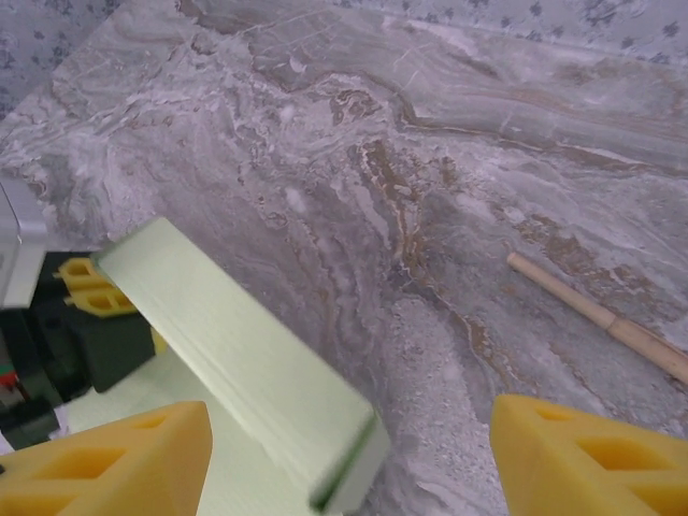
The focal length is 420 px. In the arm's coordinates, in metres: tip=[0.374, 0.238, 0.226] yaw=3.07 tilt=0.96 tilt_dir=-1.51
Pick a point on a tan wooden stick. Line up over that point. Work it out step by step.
Tan wooden stick: pixel (658, 349)
Spot straight below the gripper: (411, 464)
Offset right in the image ≈ 0.161 m
Offset up in the image ≈ 0.060 m
Image right, in the arm's axes = (cos(yaw), sin(yaw)) = (cos(3.07), sin(3.07)) = (-0.997, 0.072)
Image up, in the arm's axes = (-sin(yaw), cos(yaw)) = (-0.072, -0.997)
Move = offset right × image right + offset up × image up = 0.161 × (-0.997, 0.072) + 0.060 × (-0.072, -0.997) = (-0.165, -0.048) m
Target = tip + move = (0.374, 0.238) + (-0.165, -0.048) = (0.209, 0.190) m
Length of the move = √((-0.165)² + (-0.048)²) = 0.172 m
Lined up to begin with (within 0.02 m)? 0.172 ≥ 0.02, so no
